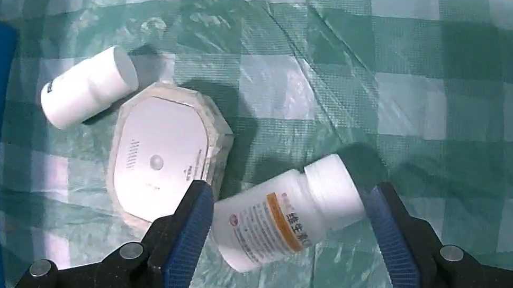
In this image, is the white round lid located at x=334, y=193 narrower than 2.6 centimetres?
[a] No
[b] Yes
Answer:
[b] Yes
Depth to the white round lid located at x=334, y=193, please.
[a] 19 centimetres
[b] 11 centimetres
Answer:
[b] 11 centimetres
